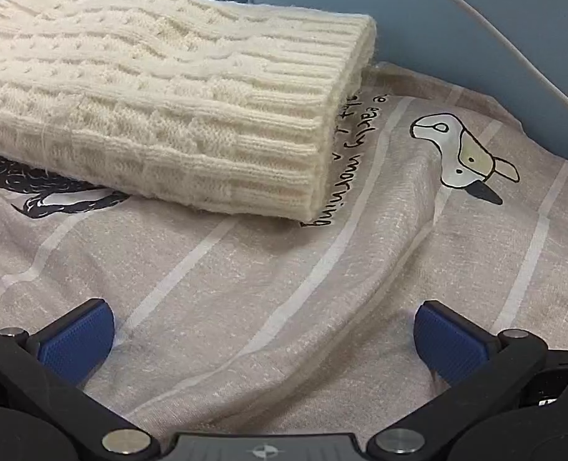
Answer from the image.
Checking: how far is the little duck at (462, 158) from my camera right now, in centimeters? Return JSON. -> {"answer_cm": 20.2}
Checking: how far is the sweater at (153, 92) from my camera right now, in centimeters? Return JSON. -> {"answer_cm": 17.3}
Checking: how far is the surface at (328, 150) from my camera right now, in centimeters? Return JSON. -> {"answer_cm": 16.3}
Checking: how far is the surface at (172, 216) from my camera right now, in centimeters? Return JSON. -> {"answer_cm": 17.9}
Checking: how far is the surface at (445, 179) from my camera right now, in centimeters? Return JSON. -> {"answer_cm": 19.2}
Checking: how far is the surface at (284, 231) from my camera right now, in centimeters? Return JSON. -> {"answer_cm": 17.8}
